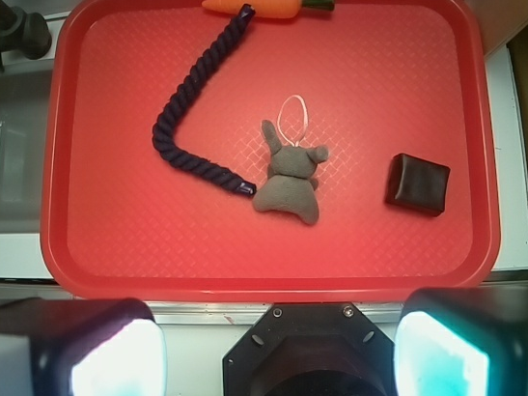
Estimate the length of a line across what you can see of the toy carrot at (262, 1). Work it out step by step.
Physical size ≈ 12.8 cm
Edges: (204, 1), (333, 1)
Size in the image = 333 − 204 = 129 px
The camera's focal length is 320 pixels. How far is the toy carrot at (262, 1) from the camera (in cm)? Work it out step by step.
Distance = focal length × physical size ÷ size in the image = 320 × 12.8 ÷ 129 = 31.8 cm
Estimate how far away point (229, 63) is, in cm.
31.1
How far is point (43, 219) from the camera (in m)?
0.28
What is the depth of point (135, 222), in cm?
29.6
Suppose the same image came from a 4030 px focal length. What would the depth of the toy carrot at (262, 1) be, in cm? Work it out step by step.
Distance = focal length × physical size ÷ size in the image = 4030 × 12.8 ÷ 129 = 399.9 cm
